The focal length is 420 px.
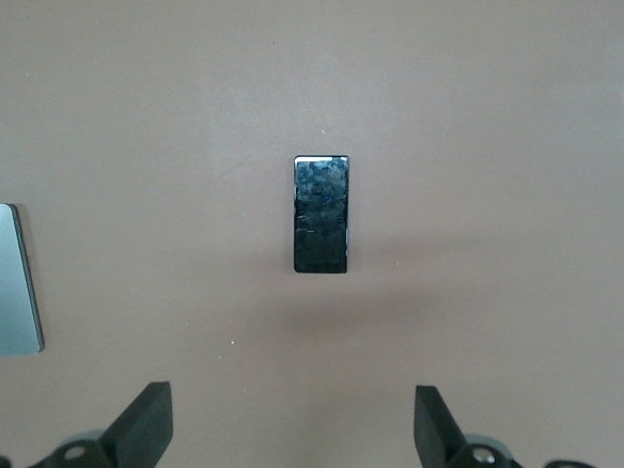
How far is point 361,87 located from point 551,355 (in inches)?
18.18

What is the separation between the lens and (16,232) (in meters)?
0.56

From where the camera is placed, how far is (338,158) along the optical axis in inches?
21.37

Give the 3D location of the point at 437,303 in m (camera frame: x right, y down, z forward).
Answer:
(0.176, 0.098, 0.571)

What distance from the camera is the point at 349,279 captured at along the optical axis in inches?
22.45

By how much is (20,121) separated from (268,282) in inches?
15.23

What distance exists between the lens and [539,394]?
58.4cm

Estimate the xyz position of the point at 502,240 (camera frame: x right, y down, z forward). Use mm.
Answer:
(262, 10, 558)

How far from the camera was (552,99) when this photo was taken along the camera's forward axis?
531 millimetres

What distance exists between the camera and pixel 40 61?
54.1cm

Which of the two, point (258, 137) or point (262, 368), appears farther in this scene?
point (262, 368)

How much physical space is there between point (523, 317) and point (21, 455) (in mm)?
762

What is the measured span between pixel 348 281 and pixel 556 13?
0.43 m

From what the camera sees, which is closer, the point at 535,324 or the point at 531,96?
the point at 531,96

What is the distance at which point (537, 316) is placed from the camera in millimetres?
570

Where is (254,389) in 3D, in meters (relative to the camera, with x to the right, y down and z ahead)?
(-0.082, 0.225, 0.594)

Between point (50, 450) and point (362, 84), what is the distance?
69.0cm

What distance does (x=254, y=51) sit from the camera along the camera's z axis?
20.98 inches

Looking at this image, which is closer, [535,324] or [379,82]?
[379,82]

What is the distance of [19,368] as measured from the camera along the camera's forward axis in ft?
1.96

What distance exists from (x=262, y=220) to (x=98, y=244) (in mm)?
226
